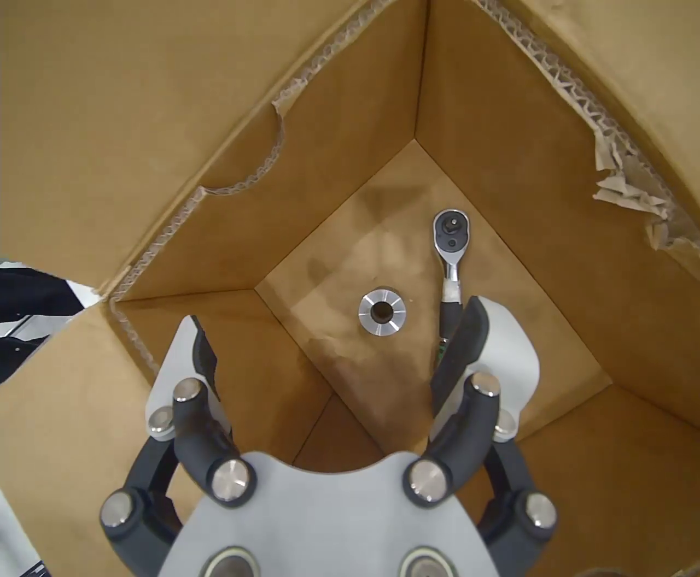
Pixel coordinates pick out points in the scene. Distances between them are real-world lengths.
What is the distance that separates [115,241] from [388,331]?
8.35 inches

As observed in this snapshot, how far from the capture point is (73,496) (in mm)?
122

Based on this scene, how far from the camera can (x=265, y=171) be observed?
0.488 ft

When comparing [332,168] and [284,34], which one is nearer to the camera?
[284,34]

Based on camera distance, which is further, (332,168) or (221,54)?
(332,168)

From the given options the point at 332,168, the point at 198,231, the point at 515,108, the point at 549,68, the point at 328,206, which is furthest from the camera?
the point at 328,206

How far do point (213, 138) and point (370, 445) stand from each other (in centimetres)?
28.4

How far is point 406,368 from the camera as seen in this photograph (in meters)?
0.262

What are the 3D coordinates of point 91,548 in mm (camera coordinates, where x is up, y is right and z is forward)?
(-136, -131, 118)

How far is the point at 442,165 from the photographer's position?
231mm

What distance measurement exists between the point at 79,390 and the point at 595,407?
372 millimetres

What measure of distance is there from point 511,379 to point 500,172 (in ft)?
0.465

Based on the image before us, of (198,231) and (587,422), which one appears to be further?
(587,422)

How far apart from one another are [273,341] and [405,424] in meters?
0.157

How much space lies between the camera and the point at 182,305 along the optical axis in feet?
0.629

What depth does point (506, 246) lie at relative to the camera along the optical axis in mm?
234

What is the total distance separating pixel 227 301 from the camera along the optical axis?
237 millimetres

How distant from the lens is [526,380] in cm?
7.5

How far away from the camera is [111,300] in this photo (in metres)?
0.147

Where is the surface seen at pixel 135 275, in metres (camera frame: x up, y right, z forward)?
(0.006, -0.117, 0.145)

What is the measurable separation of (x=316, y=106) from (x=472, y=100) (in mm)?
85

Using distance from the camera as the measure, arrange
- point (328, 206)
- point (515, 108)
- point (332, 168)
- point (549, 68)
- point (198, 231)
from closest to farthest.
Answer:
point (549, 68) → point (515, 108) → point (198, 231) → point (332, 168) → point (328, 206)

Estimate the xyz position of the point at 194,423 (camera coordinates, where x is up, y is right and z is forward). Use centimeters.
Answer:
(-3.6, -3.9, 6.7)
